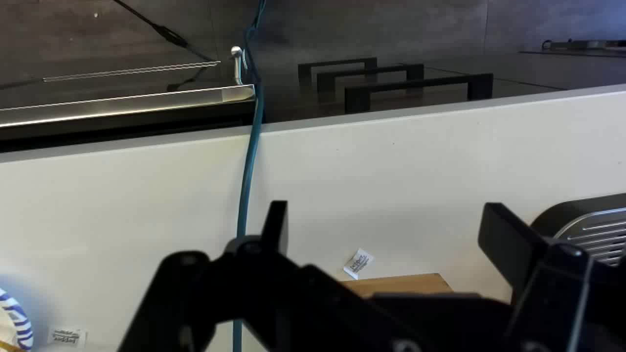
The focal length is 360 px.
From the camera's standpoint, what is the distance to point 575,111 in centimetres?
42.4

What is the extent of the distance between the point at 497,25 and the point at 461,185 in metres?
1.057

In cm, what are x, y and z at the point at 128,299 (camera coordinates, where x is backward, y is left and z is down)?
(-40.8, 21.2, 13.9)

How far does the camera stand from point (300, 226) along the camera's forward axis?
0.415 m

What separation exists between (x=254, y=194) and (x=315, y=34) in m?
0.898

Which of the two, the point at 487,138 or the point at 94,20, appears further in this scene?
the point at 94,20

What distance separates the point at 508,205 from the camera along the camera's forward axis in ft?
1.502

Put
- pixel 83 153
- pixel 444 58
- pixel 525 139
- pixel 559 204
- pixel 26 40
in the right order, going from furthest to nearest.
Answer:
pixel 444 58 → pixel 26 40 → pixel 559 204 → pixel 525 139 → pixel 83 153

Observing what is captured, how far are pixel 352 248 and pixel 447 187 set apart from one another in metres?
0.136

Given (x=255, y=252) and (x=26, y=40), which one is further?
(x=26, y=40)

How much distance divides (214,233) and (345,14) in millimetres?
963

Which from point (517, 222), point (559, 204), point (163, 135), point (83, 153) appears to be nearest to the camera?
point (517, 222)

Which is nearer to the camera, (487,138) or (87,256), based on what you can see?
(87,256)

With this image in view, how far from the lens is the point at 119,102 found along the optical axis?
38.4 cm

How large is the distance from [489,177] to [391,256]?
15.5 cm

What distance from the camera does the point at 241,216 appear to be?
13.76 inches

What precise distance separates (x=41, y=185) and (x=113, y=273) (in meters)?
0.117

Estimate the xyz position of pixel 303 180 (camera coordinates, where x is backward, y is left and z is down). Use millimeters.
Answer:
(-395, 13, 3)

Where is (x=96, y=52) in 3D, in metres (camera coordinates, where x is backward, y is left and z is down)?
(-1.073, 0.654, -0.374)

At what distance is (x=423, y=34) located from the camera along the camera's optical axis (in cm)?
120.3

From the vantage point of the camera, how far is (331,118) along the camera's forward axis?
1.311 feet

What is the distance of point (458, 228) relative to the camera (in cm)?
45.7

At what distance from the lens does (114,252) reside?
386mm
